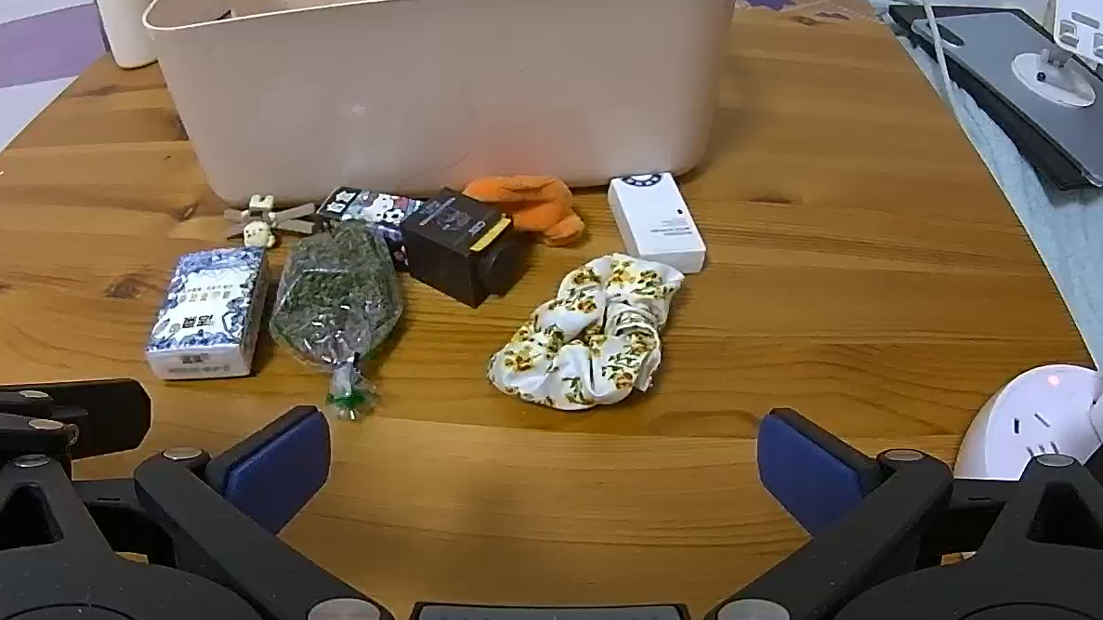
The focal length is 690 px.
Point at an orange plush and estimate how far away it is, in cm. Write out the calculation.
Position in the image: (531, 202)
Endpoints: (484, 177), (584, 227)
Size in pixels = √((584 - 484)² + (227 - 177)²) = 112 px
Actual size ≈ 5.1 cm
Depth = focal length × actual size / size in pixels = 690 × 5.1 / 112 = 31.4 cm
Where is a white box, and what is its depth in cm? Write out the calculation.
Position in the image: (656, 222)
Endpoints: (621, 237), (690, 213)
Size in pixels = √((690 - 621)² + (237 - 213)²) = 73 px
Actual size ≈ 3.5 cm
Depth = focal length × actual size / size in pixels = 690 × 3.5 / 73 = 33.1 cm
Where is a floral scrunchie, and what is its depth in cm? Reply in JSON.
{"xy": [591, 332], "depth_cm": 26.9}
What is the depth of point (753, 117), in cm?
42.0
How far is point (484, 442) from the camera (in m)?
0.250
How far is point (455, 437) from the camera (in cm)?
25.2
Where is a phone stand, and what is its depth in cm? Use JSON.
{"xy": [1051, 85], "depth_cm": 54.8}
